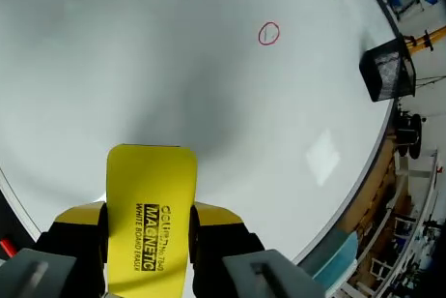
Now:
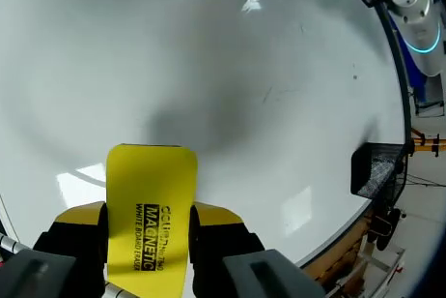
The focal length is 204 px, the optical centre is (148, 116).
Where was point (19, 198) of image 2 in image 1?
hidden
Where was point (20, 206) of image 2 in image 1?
hidden
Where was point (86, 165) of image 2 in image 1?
hidden
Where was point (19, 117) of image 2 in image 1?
[35, 138]
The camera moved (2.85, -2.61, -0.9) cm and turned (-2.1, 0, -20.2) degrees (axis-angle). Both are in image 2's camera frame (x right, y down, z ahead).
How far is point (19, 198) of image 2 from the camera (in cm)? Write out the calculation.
Same point in image 1: hidden, so can't triangulate
Depth ≈ 18.8 cm
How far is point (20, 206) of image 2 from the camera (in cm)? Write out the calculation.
Same point in image 1: hidden, so can't triangulate
Depth ≈ 18.7 cm
